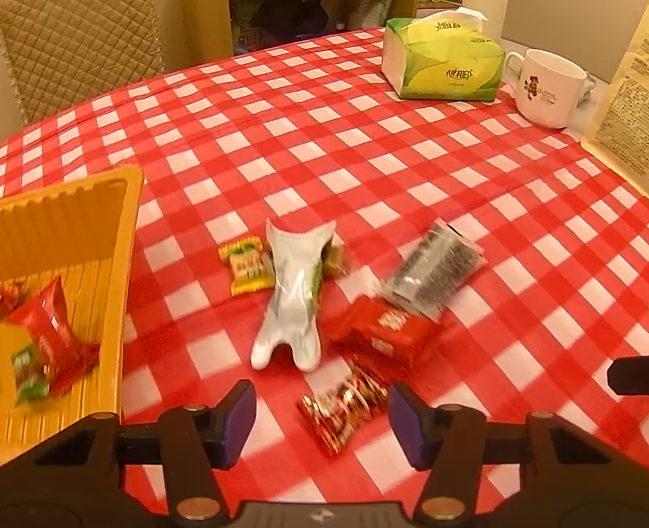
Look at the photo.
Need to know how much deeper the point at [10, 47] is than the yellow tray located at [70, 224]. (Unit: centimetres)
43.0
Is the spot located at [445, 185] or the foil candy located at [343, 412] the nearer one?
foil candy
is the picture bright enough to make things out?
yes, it's well lit
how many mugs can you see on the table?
there's one mug on the table.
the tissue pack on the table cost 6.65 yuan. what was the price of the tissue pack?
6.65 yuan
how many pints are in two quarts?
four pints
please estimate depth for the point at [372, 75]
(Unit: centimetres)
52.2
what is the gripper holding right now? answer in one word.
nothing
